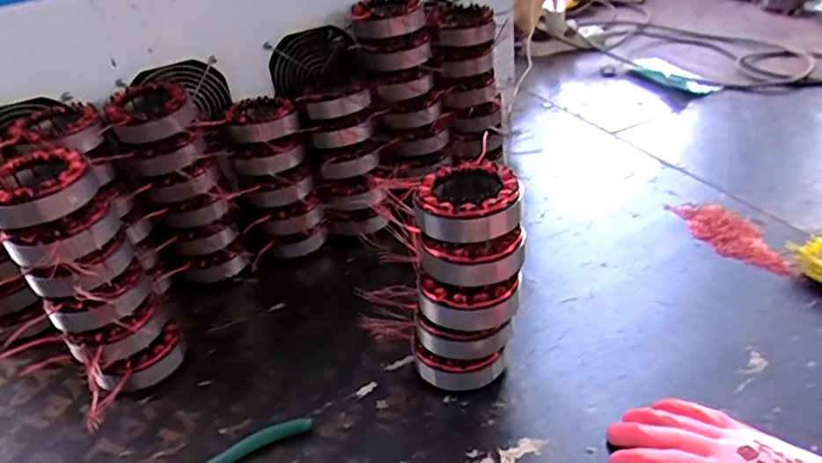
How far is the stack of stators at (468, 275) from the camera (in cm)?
51.8
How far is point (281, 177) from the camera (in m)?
0.655
